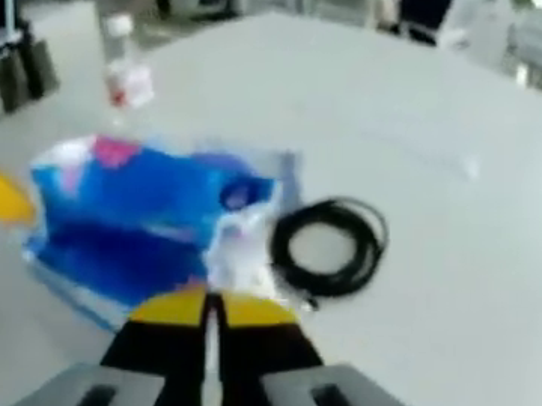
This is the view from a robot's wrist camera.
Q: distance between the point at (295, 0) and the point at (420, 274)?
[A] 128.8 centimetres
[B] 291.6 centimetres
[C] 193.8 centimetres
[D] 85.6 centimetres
B

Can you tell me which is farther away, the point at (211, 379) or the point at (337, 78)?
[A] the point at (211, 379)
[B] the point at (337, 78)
B

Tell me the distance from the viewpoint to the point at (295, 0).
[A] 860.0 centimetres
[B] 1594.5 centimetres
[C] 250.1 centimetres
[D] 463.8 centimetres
C

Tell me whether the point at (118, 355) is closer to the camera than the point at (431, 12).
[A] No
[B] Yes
B

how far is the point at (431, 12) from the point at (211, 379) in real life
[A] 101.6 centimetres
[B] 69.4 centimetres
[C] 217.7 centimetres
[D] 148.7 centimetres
C

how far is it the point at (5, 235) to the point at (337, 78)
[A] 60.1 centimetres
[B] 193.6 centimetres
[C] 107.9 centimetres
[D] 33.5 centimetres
A

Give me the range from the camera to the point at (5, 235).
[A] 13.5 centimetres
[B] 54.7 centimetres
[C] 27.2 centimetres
C

